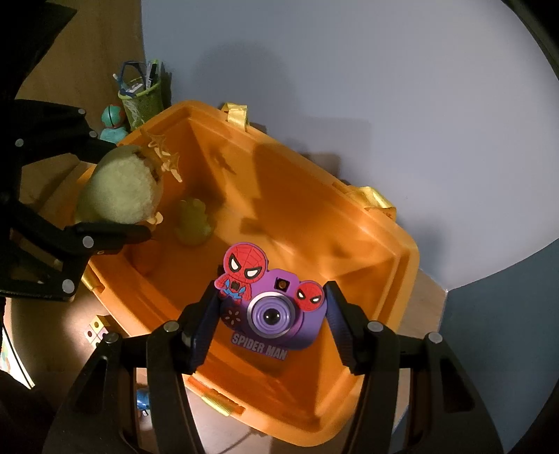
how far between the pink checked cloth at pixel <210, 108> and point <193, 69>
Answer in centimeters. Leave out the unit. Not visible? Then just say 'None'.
None
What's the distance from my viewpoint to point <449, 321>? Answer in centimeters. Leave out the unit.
27.9
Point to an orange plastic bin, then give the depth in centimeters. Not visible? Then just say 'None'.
<384, 224>, 18.2cm
